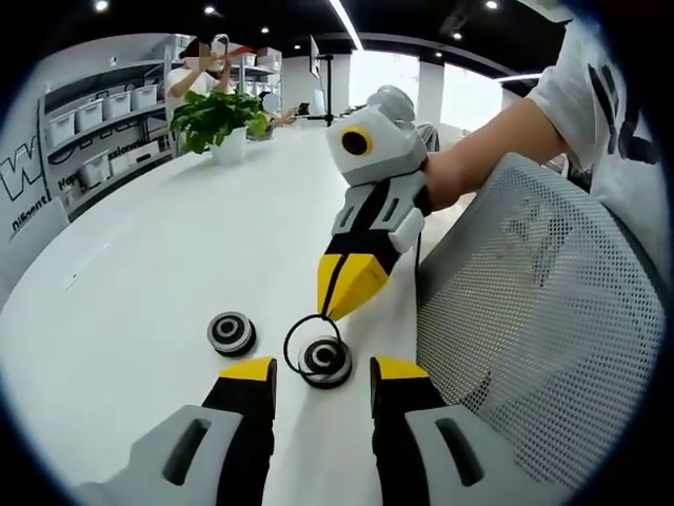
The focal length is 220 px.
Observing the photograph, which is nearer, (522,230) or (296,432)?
(296,432)

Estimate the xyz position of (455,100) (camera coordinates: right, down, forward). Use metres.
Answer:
(2.798, -3.552, 3.575)

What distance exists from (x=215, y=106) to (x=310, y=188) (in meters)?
0.487

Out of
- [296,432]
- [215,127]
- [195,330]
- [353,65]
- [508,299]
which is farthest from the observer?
[353,65]

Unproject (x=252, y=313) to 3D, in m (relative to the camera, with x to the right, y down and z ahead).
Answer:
(-0.081, 0.057, 0.211)

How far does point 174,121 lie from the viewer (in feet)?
1.689

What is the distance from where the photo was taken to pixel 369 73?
378.0 centimetres

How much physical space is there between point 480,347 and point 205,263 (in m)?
0.331

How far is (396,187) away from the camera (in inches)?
6.71

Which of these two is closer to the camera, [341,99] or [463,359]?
[463,359]

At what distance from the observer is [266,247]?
300 millimetres

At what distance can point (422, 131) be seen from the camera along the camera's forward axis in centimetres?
85.7

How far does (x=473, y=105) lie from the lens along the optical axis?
3.434 m

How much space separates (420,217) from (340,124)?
0.325ft

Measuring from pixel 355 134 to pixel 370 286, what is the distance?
0.117 metres

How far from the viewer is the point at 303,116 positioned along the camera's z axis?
169.0 cm

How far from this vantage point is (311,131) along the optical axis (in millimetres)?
1369
